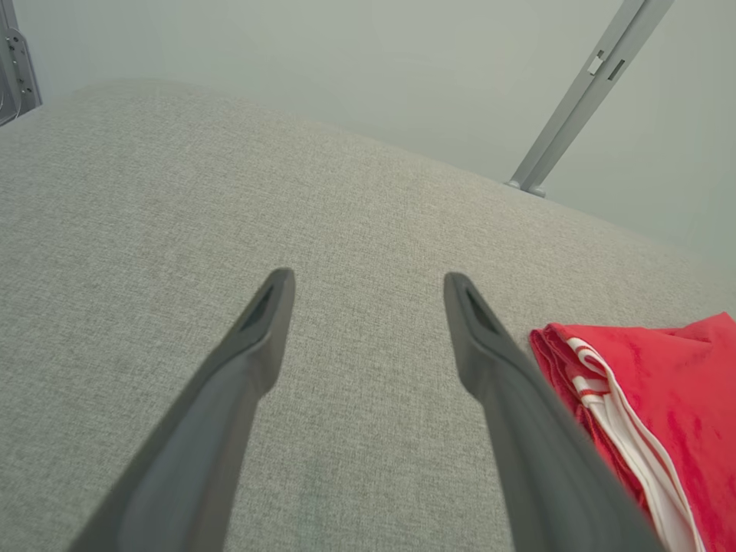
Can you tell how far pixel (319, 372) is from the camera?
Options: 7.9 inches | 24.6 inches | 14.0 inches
7.9 inches

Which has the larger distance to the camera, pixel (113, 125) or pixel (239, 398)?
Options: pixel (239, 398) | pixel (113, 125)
pixel (113, 125)

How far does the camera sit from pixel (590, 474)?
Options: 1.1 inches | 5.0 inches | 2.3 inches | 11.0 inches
2.3 inches

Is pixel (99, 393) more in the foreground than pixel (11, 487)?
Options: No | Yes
No

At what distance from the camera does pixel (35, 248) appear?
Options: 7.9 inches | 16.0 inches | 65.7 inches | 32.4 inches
7.9 inches

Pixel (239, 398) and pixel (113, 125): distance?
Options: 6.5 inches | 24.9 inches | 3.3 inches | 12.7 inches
12.7 inches

